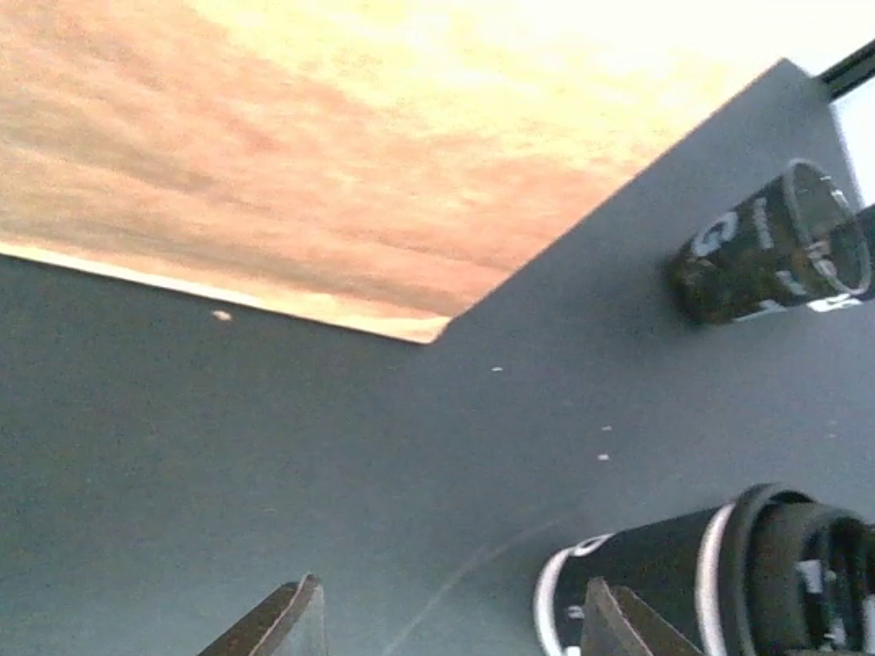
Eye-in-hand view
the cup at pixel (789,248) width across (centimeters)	7
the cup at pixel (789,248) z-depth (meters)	0.36
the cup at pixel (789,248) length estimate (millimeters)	115
